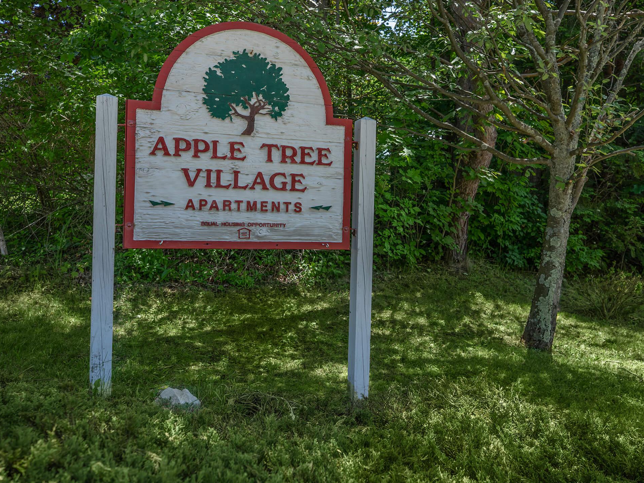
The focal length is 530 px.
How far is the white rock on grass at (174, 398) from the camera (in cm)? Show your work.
Edge pixels: (155, 399), (200, 403)
Physical size ≈ 28.4 cm
Apparent size = sqrt((200 - 155)^2 + (403 - 399)^2) = 45 px
Distance = focal length * physical size / apparent size = 530 * 28.4 / 45 = 334.5 cm
